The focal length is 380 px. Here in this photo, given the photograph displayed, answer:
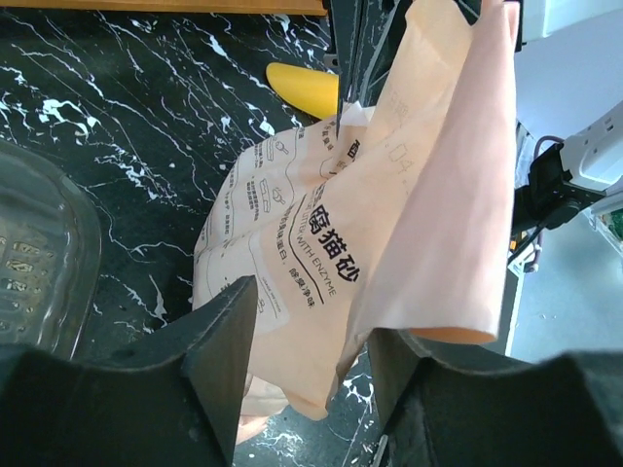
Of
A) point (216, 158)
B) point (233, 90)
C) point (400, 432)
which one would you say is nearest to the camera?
point (400, 432)

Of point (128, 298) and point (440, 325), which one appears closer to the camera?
point (440, 325)

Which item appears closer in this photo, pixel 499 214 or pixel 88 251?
pixel 499 214

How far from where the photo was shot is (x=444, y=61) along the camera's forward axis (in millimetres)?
148

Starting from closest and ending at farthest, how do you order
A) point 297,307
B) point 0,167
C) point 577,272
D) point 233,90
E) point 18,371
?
point 18,371
point 297,307
point 0,167
point 233,90
point 577,272

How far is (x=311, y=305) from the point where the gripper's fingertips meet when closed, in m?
0.025

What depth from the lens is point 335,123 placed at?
25.2 centimetres

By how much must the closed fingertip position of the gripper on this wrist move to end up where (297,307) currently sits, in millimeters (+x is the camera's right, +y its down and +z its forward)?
(-5, 13, 26)

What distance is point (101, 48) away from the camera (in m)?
0.354

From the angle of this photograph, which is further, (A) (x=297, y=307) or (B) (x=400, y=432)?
(A) (x=297, y=307)

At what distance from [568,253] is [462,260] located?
730mm

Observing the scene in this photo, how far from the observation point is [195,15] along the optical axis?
42.7 centimetres

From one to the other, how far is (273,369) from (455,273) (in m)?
0.111

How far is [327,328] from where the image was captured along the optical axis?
165 mm

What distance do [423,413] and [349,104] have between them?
194 mm

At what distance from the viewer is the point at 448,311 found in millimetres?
95

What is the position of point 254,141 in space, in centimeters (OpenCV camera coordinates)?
(-6.3, -10.3, 40.9)

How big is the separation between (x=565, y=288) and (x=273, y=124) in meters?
0.558

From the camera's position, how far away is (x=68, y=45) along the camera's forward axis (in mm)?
338

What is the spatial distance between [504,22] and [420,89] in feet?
0.148

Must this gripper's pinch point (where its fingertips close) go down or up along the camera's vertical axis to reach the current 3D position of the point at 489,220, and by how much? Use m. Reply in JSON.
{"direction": "up", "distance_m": 0.024}

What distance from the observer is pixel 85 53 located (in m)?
0.344

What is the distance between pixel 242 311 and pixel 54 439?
0.080 meters

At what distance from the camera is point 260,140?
414mm

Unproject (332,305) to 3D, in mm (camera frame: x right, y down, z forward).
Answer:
(8, 29, 164)

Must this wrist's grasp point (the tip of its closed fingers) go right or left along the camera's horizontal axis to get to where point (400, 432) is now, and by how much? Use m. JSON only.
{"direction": "right", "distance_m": 0.022}

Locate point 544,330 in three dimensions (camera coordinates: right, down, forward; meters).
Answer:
(0.347, 0.140, 0.563)
